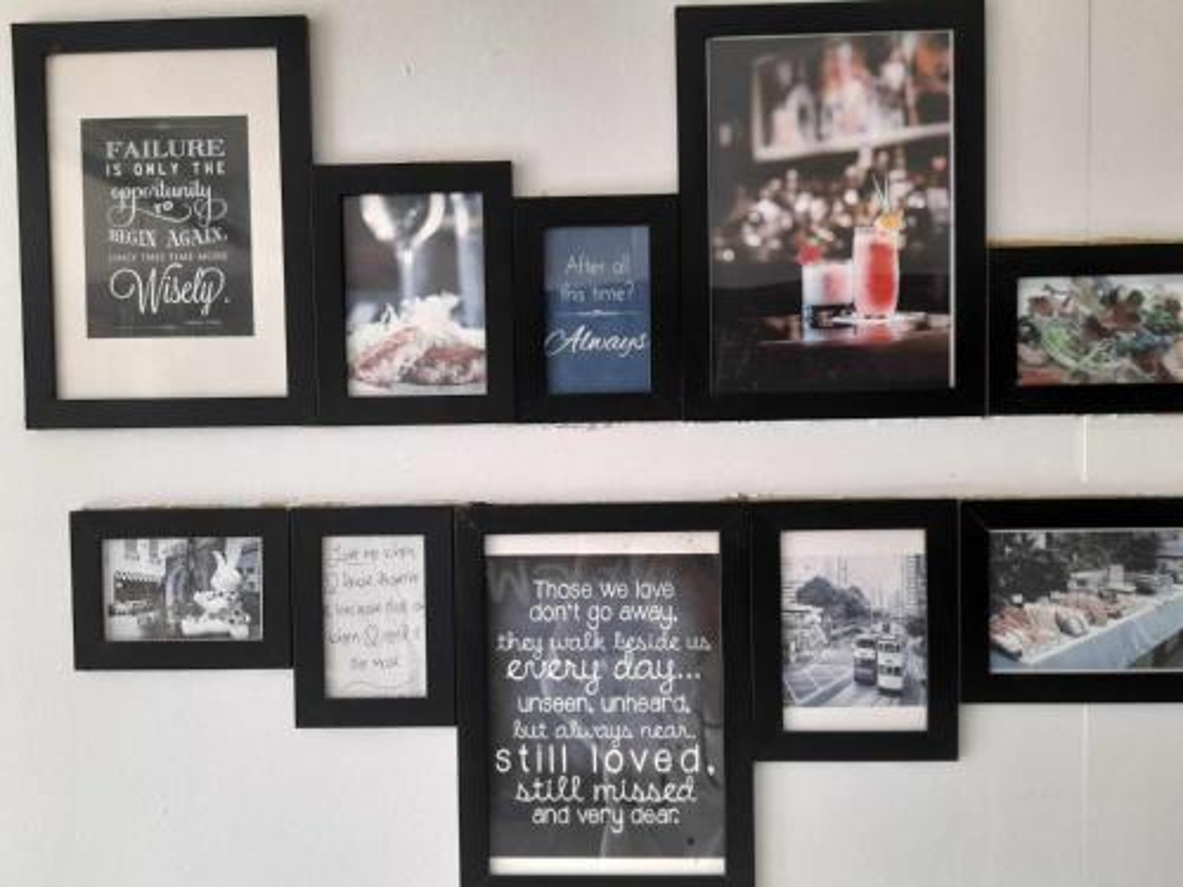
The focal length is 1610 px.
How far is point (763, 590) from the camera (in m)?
1.30
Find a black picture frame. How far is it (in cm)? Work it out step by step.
Location: (41, 225)
Endpoints: (159, 22), (164, 424)
Apparent size = sqrt((164 - 159)^2 + (424 - 22)^2) = 402 px
True size: about 32.6 cm
Depth = focal length * true size / apparent size = 1610 * 32.6 / 402 = 130.6 cm
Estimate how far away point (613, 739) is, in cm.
131.7
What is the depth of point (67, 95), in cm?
130.7
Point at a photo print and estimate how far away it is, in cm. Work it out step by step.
Location: (831, 211)
Endpoints: (826, 391), (831, 36)
Apparent size = sqrt((831 - 826)^2 + (391 - 36)^2) = 355 px
True size: about 28.4 cm
Depth = focal length * true size / apparent size = 1610 * 28.4 / 355 = 128.8 cm
